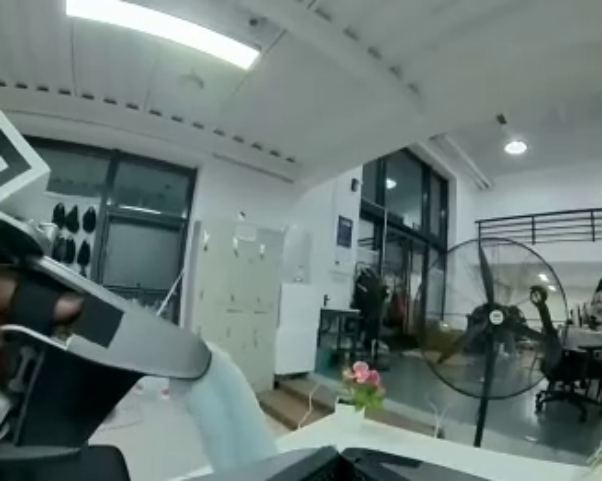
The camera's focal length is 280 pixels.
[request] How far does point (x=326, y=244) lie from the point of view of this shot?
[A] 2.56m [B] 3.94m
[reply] [B] 3.94m
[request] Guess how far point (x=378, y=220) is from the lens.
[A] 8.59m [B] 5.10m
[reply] [B] 5.10m
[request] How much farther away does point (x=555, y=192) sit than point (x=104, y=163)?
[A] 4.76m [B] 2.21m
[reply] [B] 2.21m
